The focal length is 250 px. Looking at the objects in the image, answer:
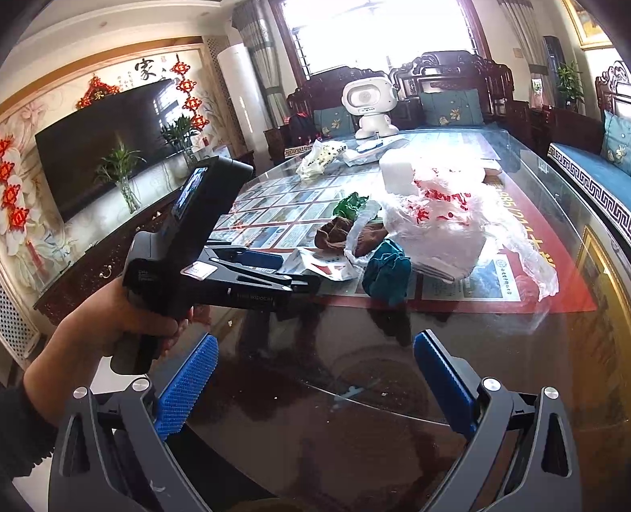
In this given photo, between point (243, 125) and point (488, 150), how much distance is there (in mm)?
2488

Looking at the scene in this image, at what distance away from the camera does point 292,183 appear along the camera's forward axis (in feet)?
2.10

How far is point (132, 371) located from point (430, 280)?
28.7 cm

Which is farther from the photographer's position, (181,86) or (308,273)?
(181,86)

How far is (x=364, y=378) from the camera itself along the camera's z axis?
155 millimetres

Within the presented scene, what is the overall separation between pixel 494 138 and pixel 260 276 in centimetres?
102.4

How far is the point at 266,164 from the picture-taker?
2.29 m

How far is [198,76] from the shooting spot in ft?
6.39

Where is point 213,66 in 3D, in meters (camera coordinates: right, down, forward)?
(-1.160, -2.201, 2.035)

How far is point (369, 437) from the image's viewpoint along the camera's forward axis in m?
0.12

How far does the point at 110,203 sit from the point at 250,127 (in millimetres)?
1609

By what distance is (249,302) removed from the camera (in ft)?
0.57

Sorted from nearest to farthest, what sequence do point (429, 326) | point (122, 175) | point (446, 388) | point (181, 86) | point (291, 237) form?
point (446, 388) < point (429, 326) < point (291, 237) < point (122, 175) < point (181, 86)

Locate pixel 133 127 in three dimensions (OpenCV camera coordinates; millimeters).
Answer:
(-1569, -1136, 1484)

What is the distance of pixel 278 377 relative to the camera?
17.3 centimetres

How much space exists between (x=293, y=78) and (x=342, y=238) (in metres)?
2.69

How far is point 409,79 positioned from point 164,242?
2.33 m

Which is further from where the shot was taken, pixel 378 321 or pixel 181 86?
pixel 181 86

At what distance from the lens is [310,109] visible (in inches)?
87.18

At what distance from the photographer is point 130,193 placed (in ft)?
4.67

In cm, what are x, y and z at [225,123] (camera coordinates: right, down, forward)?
(-100.2, -149.9, 237.6)

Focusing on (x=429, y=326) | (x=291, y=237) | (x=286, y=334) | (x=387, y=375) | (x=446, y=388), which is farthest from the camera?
(x=291, y=237)

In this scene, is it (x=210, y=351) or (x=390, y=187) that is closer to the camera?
(x=210, y=351)
